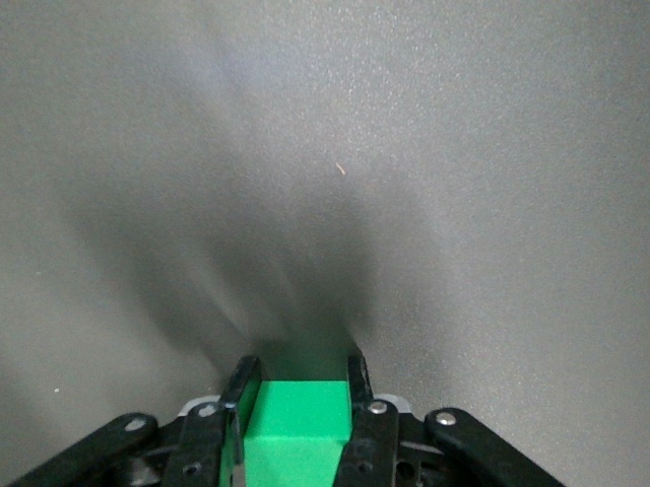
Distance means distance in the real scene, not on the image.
The direct distance between the spot at pixel (340, 117) and the spot at pixel (143, 356) works out to 4.7 in.
The straight-line distance between the spot at pixel (421, 431) and the spot at pixel (433, 386) is 1.8 in.
The distance between the lens and the green cube at (298, 428) is 5.0 in.
The camera is separated from the spot at pixel (421, 431) by 4.4 in.
Measured from the camera, the spot at pixel (587, 288) is 5.8 in away.
Along the camera's viewing axis, the spot at pixel (433, 386) is 6.1 in out.
In this image, the depth of the spot at pixel (566, 218) is roughly 5.7 in.
